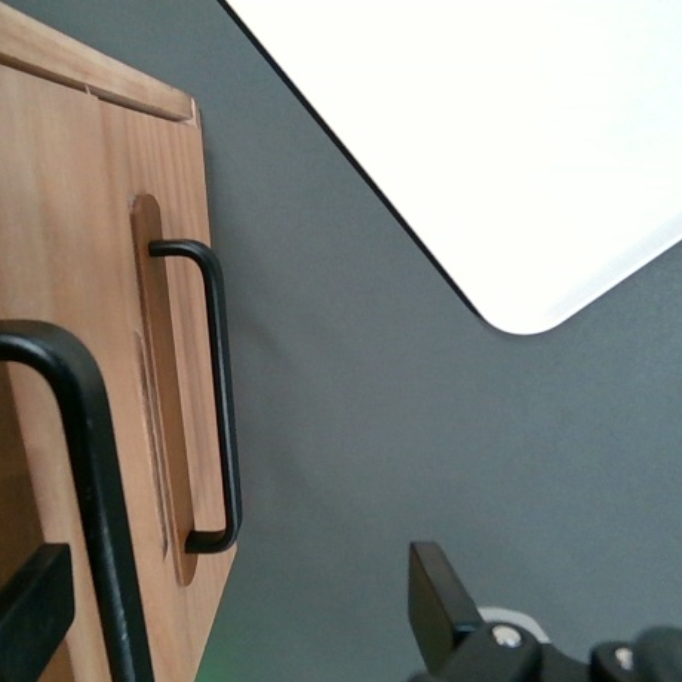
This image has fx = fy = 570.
from the fingertips, is the black bar handle at (202, 541) under 7.4 centimetres away
no

